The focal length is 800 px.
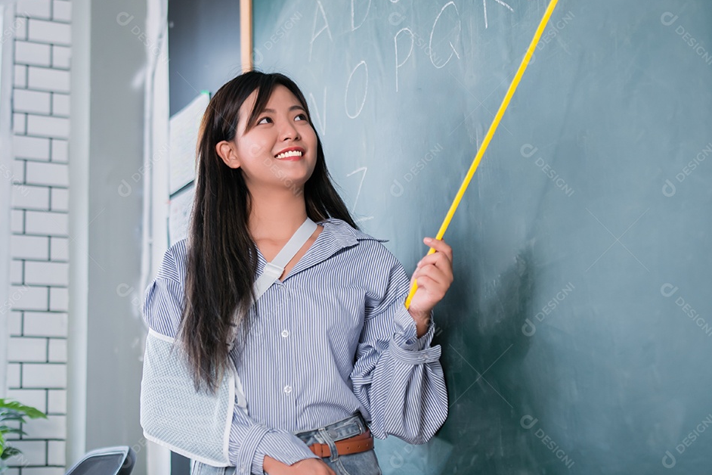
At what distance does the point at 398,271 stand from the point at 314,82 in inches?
30.8

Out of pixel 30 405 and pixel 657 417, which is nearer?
pixel 657 417

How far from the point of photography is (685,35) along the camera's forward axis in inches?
40.5

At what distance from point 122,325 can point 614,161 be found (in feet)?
9.14

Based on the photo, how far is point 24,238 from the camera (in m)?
3.40

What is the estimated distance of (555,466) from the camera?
1.21 metres

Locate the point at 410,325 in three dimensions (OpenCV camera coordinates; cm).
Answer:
(9, 14, 125)

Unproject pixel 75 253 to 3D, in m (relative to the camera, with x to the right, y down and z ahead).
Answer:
(-1.22, 0.07, 3.47)

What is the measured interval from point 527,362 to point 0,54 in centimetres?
310

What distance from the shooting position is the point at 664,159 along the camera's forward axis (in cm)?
105

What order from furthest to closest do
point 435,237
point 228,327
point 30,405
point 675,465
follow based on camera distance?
point 30,405
point 435,237
point 228,327
point 675,465

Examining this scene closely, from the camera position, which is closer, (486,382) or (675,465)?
(675,465)

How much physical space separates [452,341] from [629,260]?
1.46ft

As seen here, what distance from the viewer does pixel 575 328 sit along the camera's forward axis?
117 centimetres

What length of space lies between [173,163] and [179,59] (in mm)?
428

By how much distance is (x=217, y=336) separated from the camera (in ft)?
4.11

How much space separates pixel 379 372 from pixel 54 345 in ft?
8.12

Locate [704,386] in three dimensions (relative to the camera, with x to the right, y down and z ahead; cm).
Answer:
(43, 18, 98)

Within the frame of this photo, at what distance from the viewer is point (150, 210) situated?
11.9 ft

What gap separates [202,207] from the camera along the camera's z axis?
1.44m

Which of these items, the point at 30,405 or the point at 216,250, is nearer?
the point at 216,250

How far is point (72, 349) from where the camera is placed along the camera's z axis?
3420mm

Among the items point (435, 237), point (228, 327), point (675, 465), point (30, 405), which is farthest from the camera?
point (30, 405)
